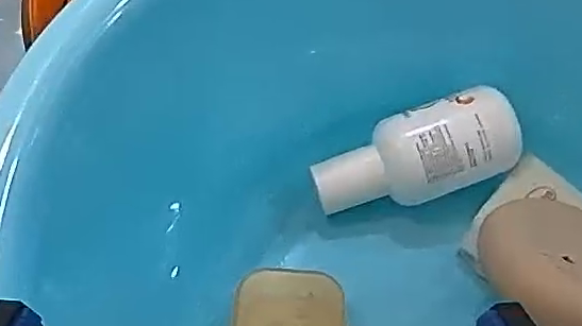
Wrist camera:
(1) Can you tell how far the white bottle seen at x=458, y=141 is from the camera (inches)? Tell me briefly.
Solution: The depth is 10.1 inches.
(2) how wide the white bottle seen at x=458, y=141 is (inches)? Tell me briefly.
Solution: I'd put it at 1.5 inches.
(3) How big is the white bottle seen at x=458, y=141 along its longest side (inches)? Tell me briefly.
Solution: About 3.5 inches, I think.
